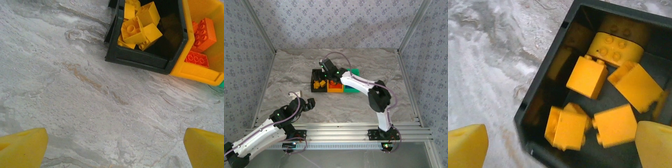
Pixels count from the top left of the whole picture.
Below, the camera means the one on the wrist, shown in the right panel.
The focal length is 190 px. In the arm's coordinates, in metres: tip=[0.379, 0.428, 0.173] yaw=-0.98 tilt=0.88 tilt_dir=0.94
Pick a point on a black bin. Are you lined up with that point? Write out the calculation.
Black bin: at (549, 89)
Going straight down, the gripper lands at: (604, 131)
Error right in the image: about -0.050 m
Error up in the image: about 0.043 m
Image right, in the arm's axes = (cos(yaw), sin(yaw)) = (cos(-0.98), sin(-0.98)) = (0.557, -0.830)
Image up, in the arm's axes = (-sin(yaw), cos(yaw)) = (0.830, 0.557)
Move = error right * image right + error up * image up = -0.050 * (0.557, -0.830) + 0.043 * (0.830, 0.557) = (0.008, 0.065) m
Target = tip + move = (0.379, 0.428) + (0.008, 0.065) = (0.387, 0.493) m
Distance to move = sqrt(0.008^2 + 0.065^2) = 0.065 m
Lined up (within 0.02 m)? 0.065 >= 0.02, so no
